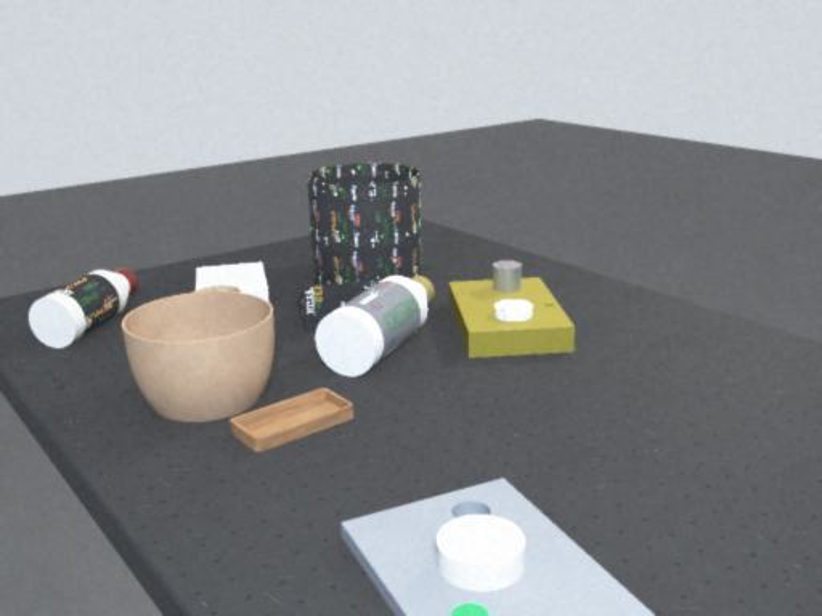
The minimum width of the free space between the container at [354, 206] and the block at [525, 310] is 3 inches.
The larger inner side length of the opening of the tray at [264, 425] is 3 inches.
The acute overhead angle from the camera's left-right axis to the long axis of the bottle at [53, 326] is 75 deg.
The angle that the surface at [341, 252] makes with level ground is 90 deg.
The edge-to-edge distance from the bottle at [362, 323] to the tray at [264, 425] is 2 inches.
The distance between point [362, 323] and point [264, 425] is 5 inches.
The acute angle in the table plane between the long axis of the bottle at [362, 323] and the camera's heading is 26 deg.
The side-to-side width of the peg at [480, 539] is 2 inches.
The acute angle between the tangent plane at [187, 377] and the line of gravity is 7 deg.
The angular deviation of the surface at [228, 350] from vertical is 1 deg.
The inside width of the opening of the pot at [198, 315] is 4 inches.
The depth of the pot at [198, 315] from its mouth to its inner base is 3 inches.
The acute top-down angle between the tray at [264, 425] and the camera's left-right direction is 38 deg.
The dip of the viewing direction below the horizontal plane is 20 deg.
